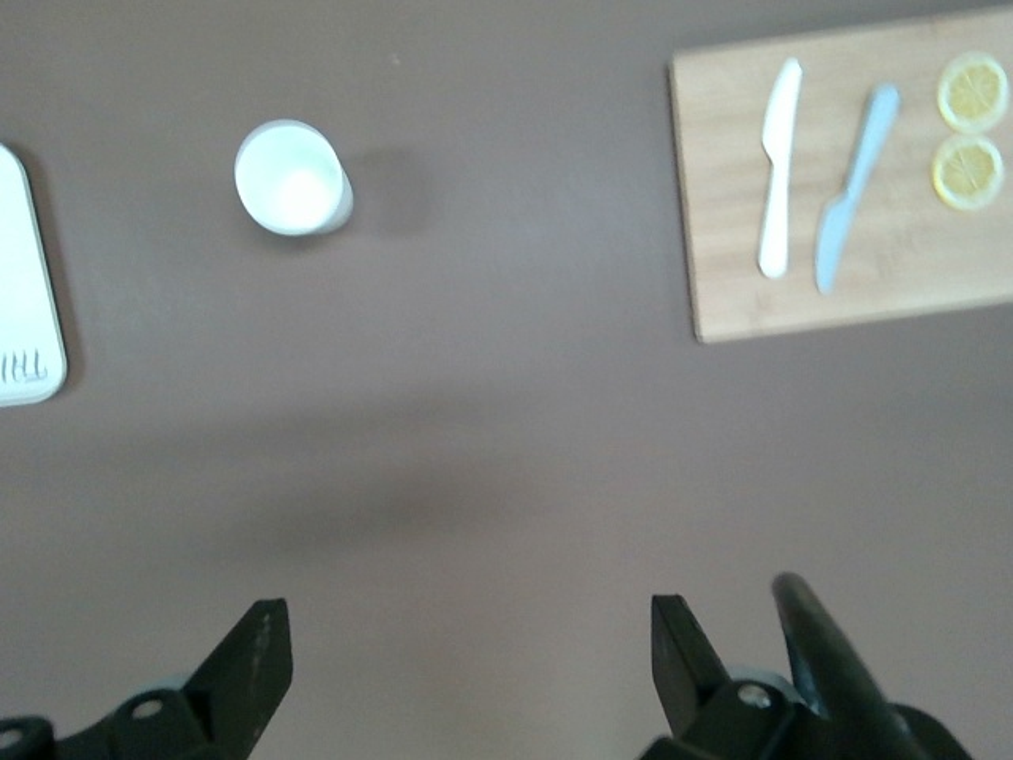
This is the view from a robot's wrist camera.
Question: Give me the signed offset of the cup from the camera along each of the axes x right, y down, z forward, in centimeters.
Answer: (-17.1, -15.8, 47.3)

